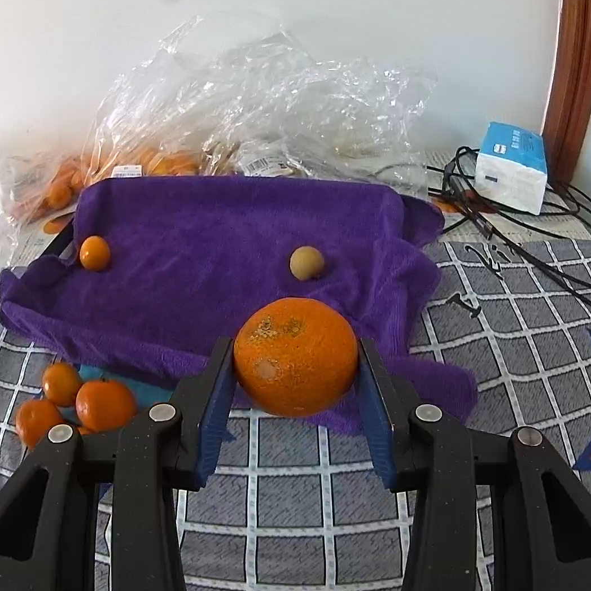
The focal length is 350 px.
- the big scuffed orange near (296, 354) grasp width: 0.039 metres
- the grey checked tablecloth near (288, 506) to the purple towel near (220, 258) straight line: 0.210 metres
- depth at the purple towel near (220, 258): 0.305 metres
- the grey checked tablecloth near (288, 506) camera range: 0.160 metres
